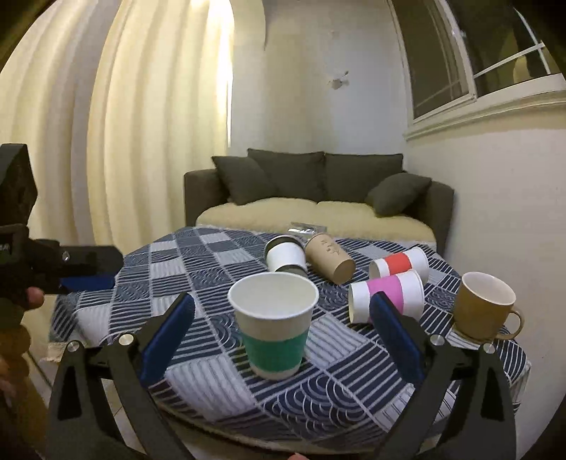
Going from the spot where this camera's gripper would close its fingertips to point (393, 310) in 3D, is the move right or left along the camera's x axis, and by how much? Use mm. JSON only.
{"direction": "right", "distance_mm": 52}

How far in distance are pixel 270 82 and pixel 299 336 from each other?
1791mm

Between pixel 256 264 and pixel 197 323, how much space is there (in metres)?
0.210

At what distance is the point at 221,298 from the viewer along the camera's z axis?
1.059ft

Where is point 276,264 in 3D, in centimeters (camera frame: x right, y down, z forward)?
(-0.8, 4.6, 33.8)

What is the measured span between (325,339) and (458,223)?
912mm

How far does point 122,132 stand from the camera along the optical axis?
0.736 m

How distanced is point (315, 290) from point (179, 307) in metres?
0.118

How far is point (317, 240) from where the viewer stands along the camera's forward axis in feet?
1.333

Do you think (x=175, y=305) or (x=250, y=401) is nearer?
(x=175, y=305)

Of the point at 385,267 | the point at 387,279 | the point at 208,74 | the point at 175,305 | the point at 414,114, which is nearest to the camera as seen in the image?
the point at 175,305

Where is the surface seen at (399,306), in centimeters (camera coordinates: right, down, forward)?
(14.5, 8.7, 22.6)

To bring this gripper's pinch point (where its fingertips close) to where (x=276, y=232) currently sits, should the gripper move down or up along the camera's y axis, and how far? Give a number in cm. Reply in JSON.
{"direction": "up", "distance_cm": 5.0}

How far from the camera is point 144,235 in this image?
3.278 feet

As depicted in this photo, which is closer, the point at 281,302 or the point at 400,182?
the point at 281,302

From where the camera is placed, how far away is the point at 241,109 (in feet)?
5.024

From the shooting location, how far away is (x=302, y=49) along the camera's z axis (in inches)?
48.98

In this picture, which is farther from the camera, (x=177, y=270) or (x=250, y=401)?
(x=177, y=270)

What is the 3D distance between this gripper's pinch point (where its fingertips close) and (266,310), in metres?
0.047

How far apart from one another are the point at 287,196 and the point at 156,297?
3.893ft

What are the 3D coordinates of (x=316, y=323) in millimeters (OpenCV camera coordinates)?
(47, 117, 269)

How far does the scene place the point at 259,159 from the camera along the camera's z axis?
4.624 ft

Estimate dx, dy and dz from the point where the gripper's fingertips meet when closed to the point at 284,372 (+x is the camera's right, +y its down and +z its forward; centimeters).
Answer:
(0.2, 9.4, 4.9)

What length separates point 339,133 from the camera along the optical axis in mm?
1424

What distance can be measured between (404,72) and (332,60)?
1.896 feet

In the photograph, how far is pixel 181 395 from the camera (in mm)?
165

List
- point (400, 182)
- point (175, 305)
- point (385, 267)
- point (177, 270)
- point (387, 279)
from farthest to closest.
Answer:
1. point (400, 182)
2. point (177, 270)
3. point (385, 267)
4. point (387, 279)
5. point (175, 305)
